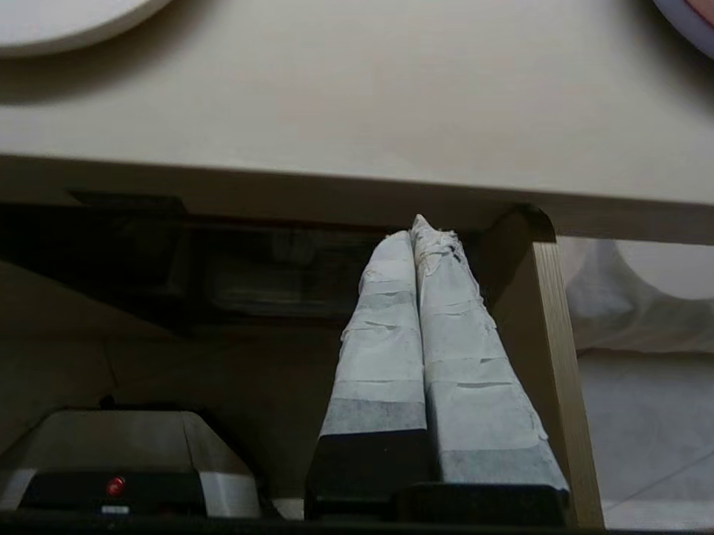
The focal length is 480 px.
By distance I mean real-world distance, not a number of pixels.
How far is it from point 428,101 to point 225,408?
2.999 ft

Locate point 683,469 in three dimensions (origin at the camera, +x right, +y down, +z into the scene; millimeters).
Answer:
(863, 536, 1220)

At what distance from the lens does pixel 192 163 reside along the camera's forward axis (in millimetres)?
227

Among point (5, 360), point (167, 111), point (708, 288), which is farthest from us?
point (5, 360)

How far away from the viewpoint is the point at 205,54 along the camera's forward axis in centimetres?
24.1

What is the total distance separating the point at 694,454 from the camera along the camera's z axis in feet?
4.025

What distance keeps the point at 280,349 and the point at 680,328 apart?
74.1 cm

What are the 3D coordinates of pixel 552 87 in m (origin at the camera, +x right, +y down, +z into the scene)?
(0.105, -0.097, 0.252)

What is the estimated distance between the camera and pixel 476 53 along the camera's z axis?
254 millimetres

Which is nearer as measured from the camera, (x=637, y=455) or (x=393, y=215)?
(x=393, y=215)

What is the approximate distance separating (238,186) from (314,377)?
2.706 ft

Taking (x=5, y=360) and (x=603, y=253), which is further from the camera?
(x=5, y=360)

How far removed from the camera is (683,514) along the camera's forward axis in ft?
3.953

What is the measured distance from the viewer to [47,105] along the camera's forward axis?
228 mm

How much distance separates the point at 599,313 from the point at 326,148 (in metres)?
0.616

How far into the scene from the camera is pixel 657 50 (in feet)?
0.864

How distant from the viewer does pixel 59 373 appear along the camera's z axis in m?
1.030
